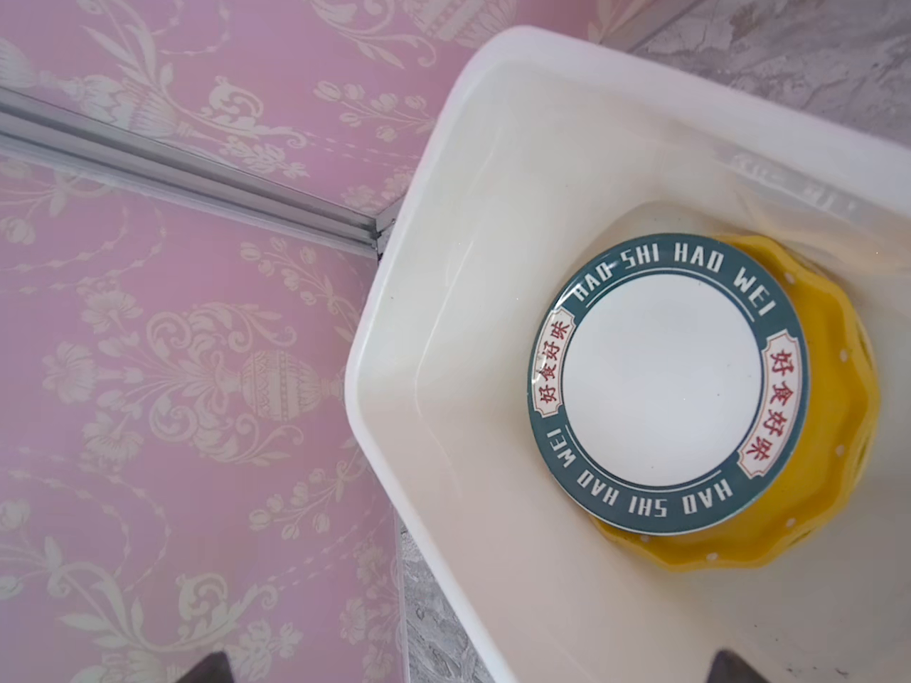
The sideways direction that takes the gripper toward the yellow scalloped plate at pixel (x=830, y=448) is right.
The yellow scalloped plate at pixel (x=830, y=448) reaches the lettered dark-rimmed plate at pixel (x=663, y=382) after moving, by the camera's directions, 2.4 inches to the left, 1.4 inches up and 2.5 inches forward.
